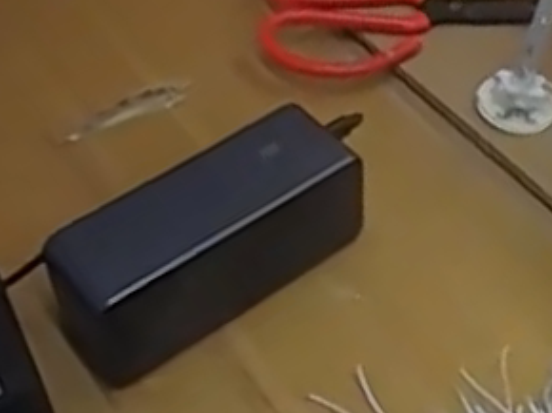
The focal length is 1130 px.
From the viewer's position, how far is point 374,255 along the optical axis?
0.510 metres

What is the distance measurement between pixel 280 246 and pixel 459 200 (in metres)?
0.096

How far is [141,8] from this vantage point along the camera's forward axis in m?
0.726

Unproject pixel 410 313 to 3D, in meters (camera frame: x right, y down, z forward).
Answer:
(0.059, 0.046, 0.496)

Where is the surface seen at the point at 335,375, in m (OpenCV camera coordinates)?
(0.025, 0.069, 0.470)

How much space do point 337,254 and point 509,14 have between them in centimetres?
18.7

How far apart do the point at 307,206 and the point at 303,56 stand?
14.8 cm

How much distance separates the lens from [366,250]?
51.1 centimetres

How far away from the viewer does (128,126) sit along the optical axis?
1.920 feet

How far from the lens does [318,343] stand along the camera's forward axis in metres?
0.485

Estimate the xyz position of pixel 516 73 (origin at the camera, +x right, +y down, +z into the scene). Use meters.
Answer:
(0.117, -0.064, 0.538)

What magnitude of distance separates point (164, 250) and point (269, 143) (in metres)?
0.072

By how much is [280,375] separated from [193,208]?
0.079 m

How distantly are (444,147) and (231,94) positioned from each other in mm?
121

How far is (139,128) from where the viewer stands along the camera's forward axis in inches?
23.09

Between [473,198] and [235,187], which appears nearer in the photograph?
[235,187]

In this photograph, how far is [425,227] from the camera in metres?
0.519

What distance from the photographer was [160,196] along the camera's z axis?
1.544ft

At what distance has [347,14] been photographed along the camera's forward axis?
60.9 centimetres

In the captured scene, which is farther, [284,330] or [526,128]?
[526,128]
